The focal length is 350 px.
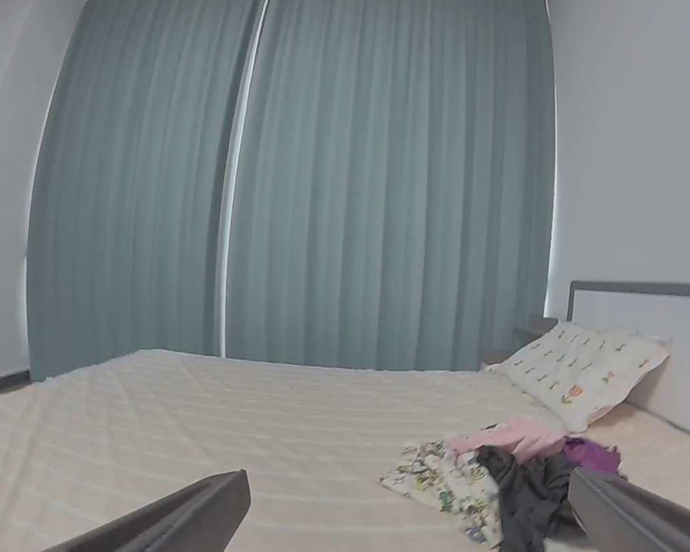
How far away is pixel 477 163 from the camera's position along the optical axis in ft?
5.875

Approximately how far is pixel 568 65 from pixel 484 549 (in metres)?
2.219

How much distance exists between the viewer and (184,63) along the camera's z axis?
1954mm

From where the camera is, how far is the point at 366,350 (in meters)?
1.837

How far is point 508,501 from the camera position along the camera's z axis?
0.476m

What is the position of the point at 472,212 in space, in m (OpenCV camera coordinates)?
(0.678, -0.352, 1.795)

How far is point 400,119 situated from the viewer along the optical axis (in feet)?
6.000

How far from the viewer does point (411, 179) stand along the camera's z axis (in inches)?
71.69

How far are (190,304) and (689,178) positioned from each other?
2282mm

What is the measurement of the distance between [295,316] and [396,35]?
171.6cm

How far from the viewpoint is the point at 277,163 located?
6.193 feet

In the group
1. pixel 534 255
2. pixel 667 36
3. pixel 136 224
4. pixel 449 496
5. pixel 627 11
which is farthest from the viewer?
pixel 136 224

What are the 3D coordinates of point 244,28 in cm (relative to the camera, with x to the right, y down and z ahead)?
(-66.0, -150.8, 191.6)

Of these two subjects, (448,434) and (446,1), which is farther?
(446,1)

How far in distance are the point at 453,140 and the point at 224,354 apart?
1718mm

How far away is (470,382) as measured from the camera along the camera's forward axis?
1.329m

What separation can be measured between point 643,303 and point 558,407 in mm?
489

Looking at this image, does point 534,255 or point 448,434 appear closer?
point 448,434

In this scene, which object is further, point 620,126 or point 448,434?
point 620,126

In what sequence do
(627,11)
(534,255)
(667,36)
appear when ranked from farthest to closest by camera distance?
(534,255) > (627,11) > (667,36)

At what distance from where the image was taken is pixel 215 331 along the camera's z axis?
188.6 cm

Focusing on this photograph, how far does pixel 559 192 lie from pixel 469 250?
0.609 metres

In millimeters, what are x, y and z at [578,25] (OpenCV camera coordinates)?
(1193, -1409, 1409)
